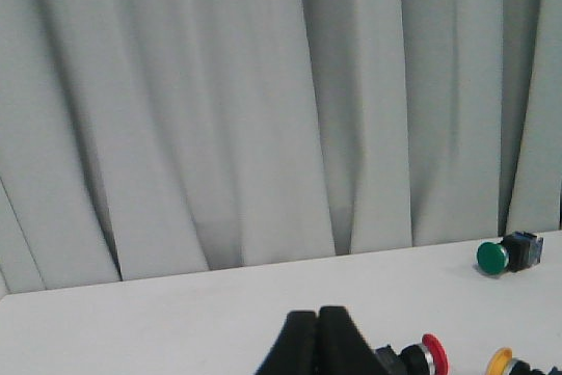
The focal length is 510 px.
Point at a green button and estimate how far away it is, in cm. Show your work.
Location: (491, 256)
Endpoints: (477, 258), (508, 258)
Span in pixels = 508 - 477 = 31 px
Actual span ~ 3.5 cm
Depth = focal length * actual span / span in pixels = 510 * 3.5 / 31 = 57.6 cm
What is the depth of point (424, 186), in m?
0.659
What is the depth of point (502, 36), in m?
0.581
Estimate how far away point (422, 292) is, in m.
0.572
